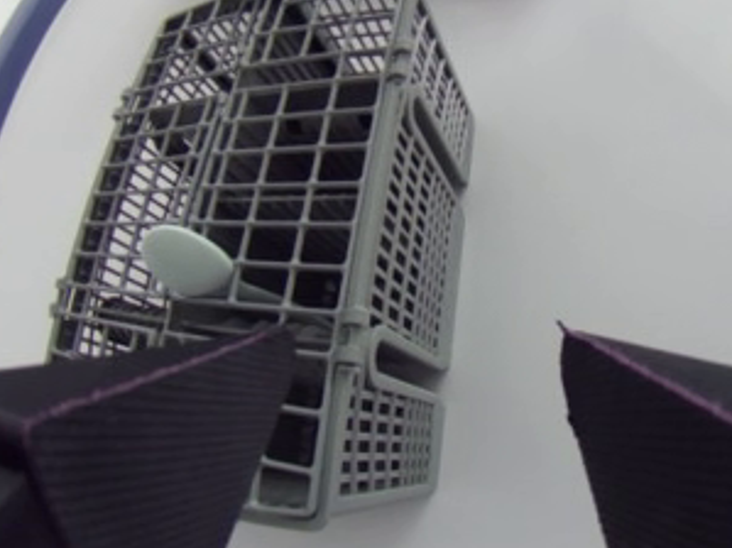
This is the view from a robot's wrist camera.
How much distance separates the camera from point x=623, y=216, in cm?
Roughly 25.6 cm
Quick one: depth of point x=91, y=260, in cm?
Roughly 22.6 cm
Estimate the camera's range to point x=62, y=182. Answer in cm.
Roughly 46.3 cm
